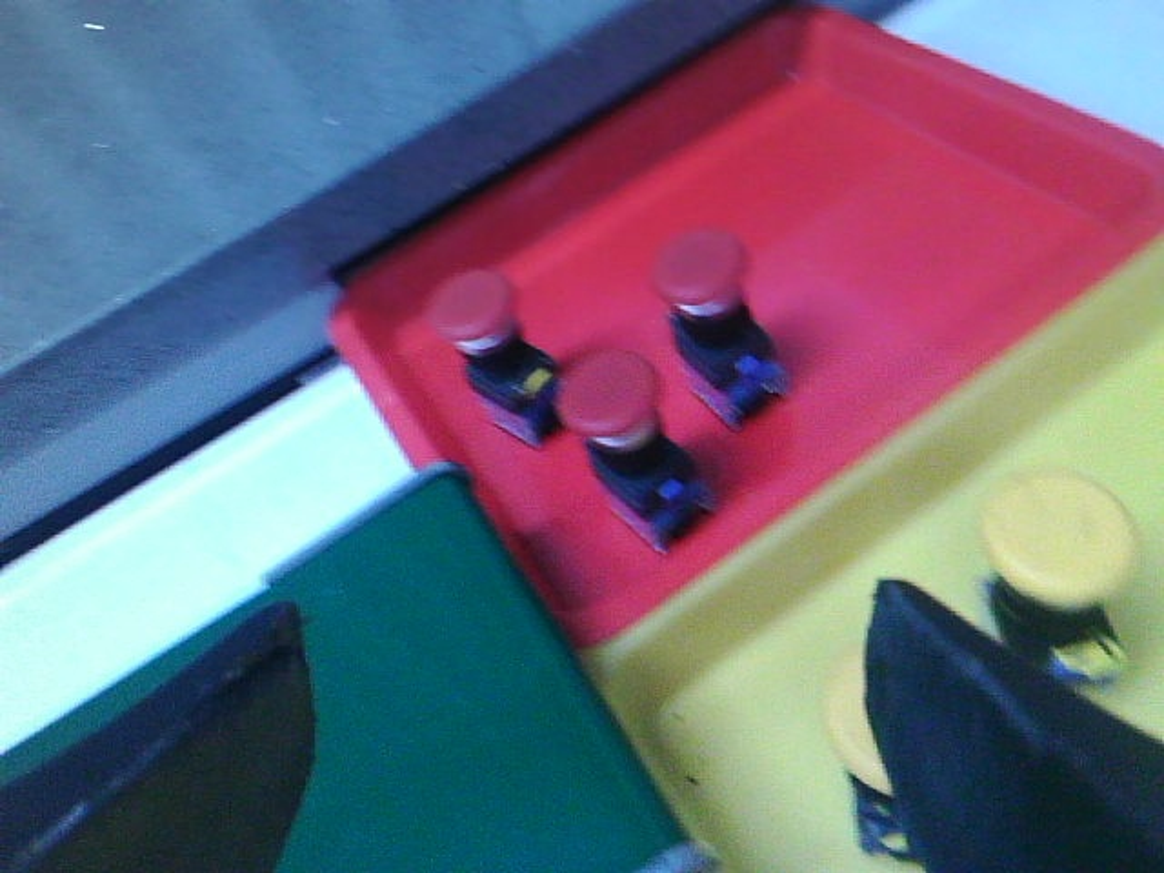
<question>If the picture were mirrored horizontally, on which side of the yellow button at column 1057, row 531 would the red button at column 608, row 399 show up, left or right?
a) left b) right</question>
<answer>b)</answer>
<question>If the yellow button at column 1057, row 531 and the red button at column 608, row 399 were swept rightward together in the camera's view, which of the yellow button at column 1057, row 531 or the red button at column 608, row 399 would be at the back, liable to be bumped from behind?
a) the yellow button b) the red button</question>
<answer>b)</answer>
